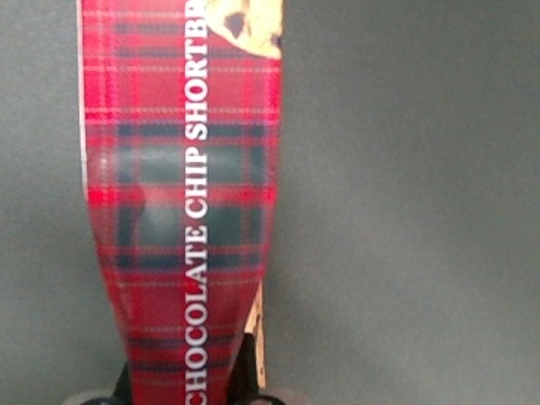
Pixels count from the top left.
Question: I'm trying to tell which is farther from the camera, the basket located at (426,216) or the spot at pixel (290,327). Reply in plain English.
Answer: I don't see the basket anywhere in the frame.

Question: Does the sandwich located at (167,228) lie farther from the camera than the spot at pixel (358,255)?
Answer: The camera can't see the sandwich from here.

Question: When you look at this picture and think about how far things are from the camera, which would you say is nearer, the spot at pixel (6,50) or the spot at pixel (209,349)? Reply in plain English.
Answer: The spot at pixel (209,349), I think.

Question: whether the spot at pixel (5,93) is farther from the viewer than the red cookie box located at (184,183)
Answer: Yes.

